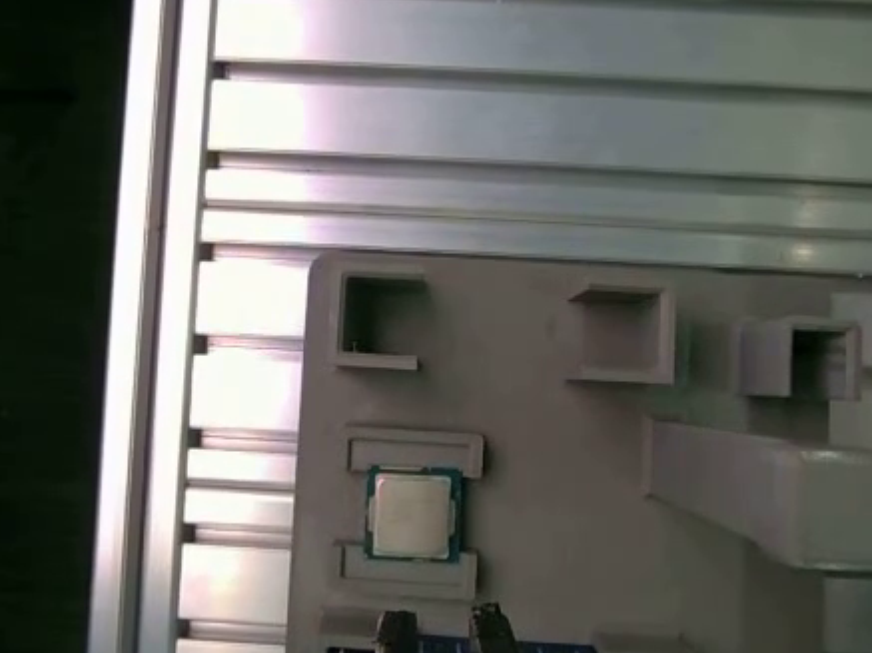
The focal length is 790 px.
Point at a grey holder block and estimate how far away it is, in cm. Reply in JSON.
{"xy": [819, 508], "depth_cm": 18.5}
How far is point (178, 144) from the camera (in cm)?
34.2
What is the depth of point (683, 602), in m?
0.32
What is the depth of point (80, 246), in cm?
123.0
